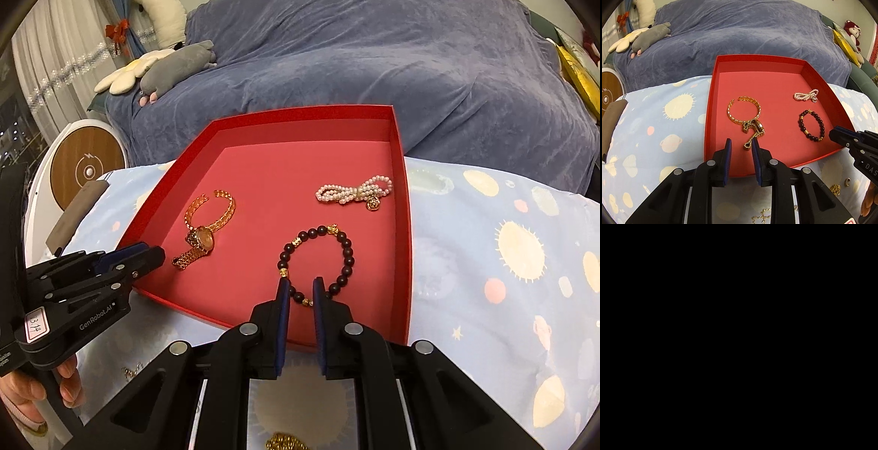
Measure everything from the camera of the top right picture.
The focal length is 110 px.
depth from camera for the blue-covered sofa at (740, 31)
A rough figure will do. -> 60 centimetres
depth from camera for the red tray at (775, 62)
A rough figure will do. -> 25 centimetres
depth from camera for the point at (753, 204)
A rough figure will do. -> 10 centimetres
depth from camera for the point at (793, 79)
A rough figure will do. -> 26 centimetres
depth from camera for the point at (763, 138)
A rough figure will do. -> 16 centimetres
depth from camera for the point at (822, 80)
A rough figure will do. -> 19 centimetres
